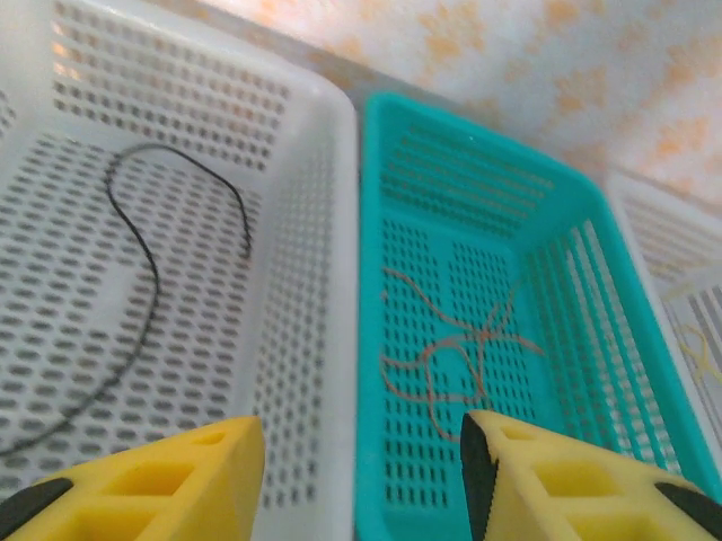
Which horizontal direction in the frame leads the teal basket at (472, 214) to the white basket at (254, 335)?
Left.
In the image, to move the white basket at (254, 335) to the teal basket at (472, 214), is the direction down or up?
Up.
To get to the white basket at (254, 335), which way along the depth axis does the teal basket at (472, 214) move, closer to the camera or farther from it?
Closer.
